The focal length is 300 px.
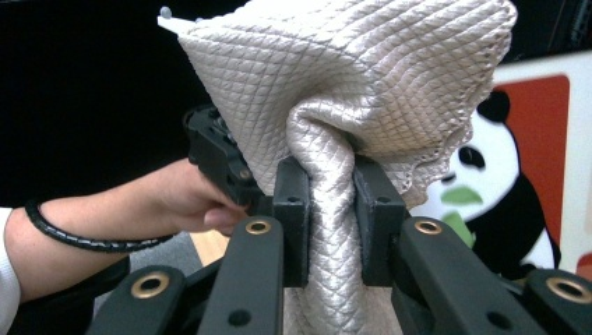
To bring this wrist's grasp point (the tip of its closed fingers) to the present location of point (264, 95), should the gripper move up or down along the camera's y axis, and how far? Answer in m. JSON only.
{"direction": "up", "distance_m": 0.029}

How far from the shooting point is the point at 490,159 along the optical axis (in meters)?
0.19

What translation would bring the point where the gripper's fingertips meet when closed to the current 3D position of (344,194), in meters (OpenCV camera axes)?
(0.005, -0.001, -0.025)

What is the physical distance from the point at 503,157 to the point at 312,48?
16.4cm

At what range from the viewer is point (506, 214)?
7.47 inches

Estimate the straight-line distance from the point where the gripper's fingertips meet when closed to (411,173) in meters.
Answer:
0.03

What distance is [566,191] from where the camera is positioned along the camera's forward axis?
17.0cm

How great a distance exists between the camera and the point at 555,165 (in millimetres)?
170

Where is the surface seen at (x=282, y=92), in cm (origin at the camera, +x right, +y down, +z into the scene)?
(-0.3, -2.2, 8.7)

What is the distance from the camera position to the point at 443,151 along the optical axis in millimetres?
94

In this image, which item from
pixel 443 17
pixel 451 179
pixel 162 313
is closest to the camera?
pixel 162 313

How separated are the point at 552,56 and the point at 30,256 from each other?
1.470ft

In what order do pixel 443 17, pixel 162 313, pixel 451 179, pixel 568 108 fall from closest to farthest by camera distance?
1. pixel 162 313
2. pixel 443 17
3. pixel 568 108
4. pixel 451 179

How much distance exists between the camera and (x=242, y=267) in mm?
58

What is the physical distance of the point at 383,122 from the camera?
0.279 ft

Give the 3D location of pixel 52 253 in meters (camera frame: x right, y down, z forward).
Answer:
(-0.241, 0.084, 0.298)

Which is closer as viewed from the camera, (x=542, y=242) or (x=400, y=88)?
(x=400, y=88)

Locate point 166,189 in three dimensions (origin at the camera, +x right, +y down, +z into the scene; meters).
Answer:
(-0.106, 0.017, 0.252)

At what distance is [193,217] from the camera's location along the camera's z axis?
0.864 ft

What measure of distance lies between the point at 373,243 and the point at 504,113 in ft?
0.50

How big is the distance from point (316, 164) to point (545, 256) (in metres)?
0.18

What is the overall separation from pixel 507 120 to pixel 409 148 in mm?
125

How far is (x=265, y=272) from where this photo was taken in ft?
0.18

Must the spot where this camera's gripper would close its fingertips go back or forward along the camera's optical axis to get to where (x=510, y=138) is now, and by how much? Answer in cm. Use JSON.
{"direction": "forward", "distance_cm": 6.7}

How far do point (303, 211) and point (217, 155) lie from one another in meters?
0.12

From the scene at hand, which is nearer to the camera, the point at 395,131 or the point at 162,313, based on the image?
the point at 162,313
